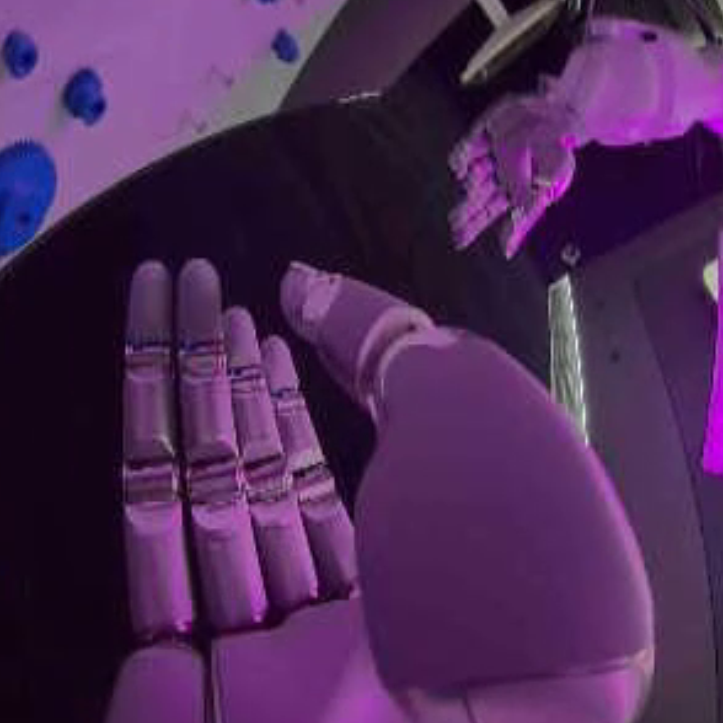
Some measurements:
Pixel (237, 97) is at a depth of 28.0 cm.
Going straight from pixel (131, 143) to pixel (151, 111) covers 2.5 cm.
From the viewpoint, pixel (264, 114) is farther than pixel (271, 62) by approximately 7.8 cm.
